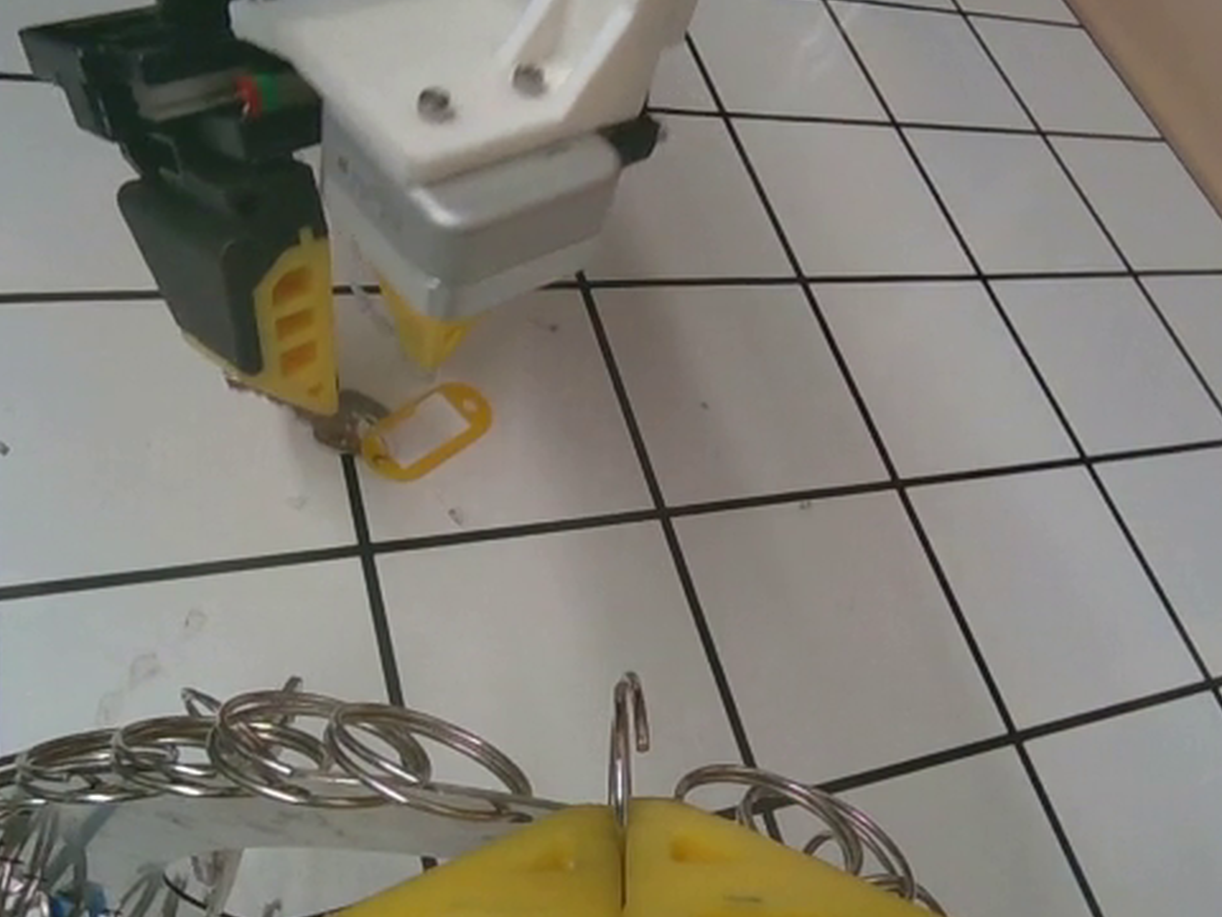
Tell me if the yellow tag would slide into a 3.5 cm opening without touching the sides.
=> yes
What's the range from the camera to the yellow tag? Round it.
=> The yellow tag sits 32 cm from the camera.
